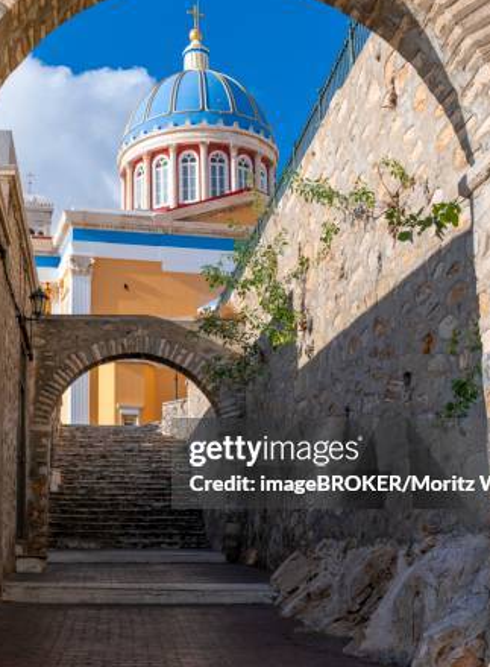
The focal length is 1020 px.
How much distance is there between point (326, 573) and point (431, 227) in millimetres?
3221

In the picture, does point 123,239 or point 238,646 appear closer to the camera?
point 238,646

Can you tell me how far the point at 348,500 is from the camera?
844 cm

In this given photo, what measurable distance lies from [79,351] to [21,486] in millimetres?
2246

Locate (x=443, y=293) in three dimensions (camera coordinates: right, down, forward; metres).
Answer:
(1.24, -0.25, 6.41)

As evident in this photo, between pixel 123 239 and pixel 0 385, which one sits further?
pixel 123 239

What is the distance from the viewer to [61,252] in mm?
27150

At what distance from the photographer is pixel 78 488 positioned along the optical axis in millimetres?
18593

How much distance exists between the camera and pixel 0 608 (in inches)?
357

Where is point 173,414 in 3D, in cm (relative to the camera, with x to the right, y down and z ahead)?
(-159, 179, 2273)

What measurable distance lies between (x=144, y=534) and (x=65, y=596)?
7.30m

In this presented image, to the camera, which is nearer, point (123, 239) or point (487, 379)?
point (487, 379)

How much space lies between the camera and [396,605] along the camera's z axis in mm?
6201

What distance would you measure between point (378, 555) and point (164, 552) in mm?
9161

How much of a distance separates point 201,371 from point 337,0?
10.1m

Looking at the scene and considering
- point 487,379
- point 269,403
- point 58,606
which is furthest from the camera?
point 269,403

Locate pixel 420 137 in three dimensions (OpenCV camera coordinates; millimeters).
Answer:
(1184, -1318, 6896)

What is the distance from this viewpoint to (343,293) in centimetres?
898

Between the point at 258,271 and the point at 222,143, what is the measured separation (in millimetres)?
19175

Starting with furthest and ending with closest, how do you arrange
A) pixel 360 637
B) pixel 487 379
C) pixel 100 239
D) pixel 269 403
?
pixel 100 239 → pixel 269 403 → pixel 360 637 → pixel 487 379

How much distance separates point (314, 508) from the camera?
9672mm

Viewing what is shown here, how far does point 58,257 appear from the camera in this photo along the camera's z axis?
27.8m

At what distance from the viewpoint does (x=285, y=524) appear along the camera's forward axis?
11208mm
